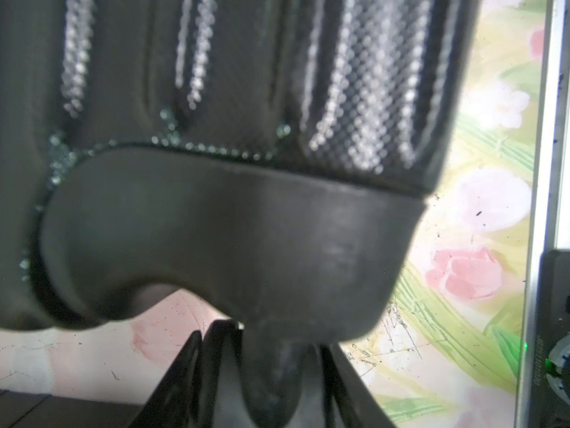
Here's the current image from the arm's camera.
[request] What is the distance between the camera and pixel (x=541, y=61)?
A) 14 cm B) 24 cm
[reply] B
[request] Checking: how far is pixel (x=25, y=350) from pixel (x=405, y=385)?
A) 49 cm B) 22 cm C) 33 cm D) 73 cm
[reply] A
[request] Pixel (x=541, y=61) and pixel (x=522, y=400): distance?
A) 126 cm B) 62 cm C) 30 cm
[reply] C
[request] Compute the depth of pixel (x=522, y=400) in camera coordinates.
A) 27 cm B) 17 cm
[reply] A
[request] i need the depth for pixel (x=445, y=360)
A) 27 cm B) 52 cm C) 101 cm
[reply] A
